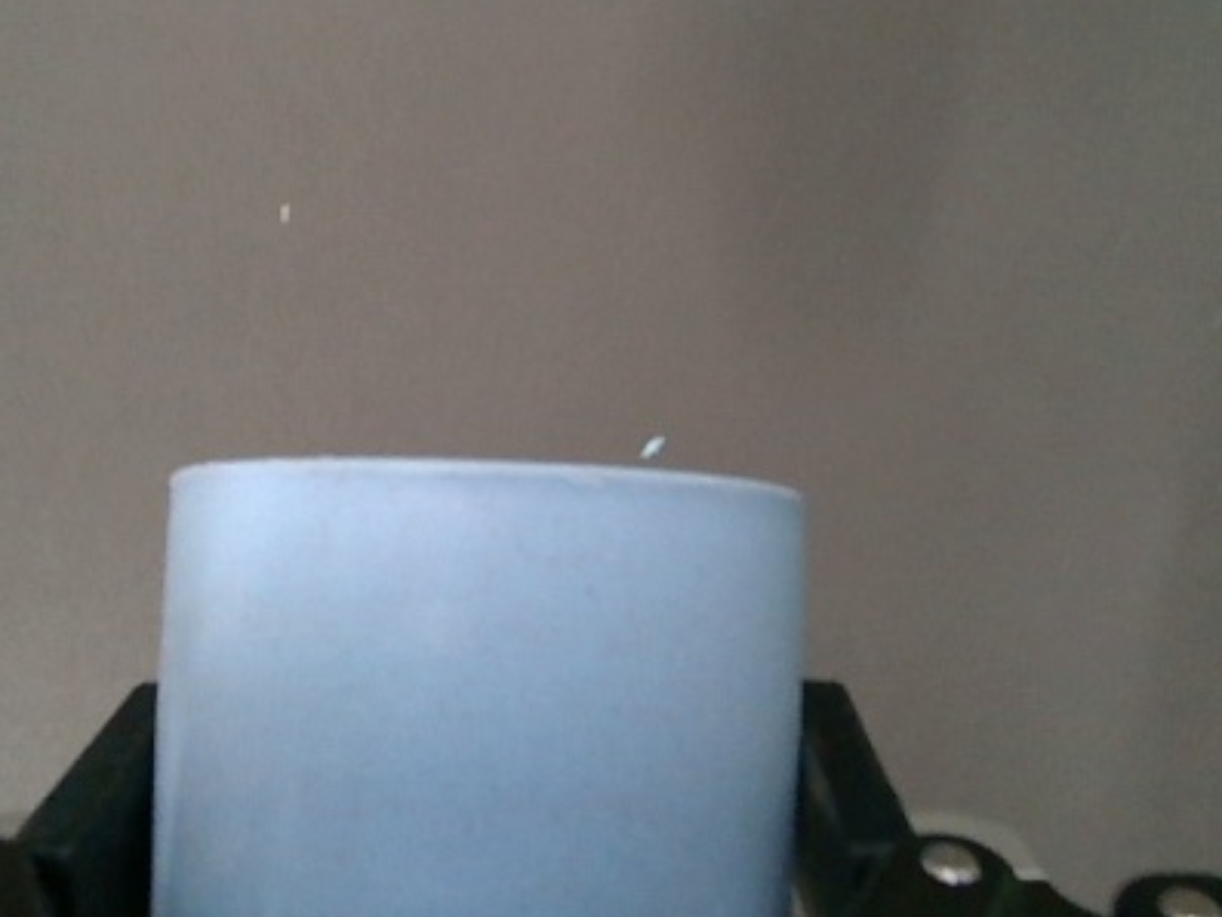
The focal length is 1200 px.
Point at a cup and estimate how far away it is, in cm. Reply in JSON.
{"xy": [484, 700], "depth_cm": 10.4}
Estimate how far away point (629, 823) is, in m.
0.106
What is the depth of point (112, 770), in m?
0.131
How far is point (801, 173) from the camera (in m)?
0.435
